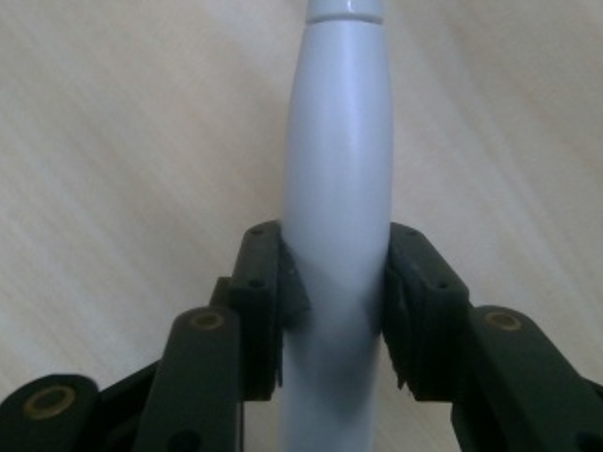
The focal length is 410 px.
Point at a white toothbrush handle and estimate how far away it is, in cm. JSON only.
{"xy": [336, 189], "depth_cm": 8.4}
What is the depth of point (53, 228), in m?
0.14
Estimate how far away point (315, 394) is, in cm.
9.1
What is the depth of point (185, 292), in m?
0.15
